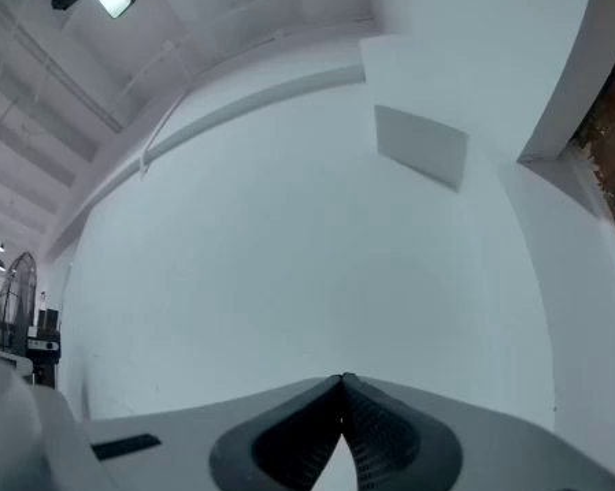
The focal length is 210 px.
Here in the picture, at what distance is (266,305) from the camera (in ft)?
1.412

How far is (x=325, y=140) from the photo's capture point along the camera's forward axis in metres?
0.597

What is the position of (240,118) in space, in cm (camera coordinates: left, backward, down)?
(30.8, -86.8, -56.5)

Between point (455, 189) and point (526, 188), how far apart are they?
188 millimetres

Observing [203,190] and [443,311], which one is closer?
[443,311]

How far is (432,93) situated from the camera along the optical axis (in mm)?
354

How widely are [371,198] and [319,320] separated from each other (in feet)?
0.946

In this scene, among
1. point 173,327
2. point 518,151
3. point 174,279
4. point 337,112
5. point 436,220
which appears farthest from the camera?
point 337,112

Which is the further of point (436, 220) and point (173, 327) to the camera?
point (173, 327)

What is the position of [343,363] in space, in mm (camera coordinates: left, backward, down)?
(-58, -327, 209)

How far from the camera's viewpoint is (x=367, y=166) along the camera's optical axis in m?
0.499

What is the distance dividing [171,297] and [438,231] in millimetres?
705

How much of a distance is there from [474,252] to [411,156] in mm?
258

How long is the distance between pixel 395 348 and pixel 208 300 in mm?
441

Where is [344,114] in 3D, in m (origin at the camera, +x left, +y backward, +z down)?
(-0.108, -0.635, -0.440)

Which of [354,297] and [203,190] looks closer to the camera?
[354,297]

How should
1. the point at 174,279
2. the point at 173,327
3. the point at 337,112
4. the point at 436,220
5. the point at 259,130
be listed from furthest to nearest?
the point at 259,130
the point at 337,112
the point at 174,279
the point at 173,327
the point at 436,220

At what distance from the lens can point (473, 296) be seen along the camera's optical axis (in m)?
0.290

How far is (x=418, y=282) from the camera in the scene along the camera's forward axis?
1.112 feet

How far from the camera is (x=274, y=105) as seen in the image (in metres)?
0.814

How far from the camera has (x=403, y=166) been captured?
465 millimetres

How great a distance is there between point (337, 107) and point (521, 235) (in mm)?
692

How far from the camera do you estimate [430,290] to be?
324 millimetres
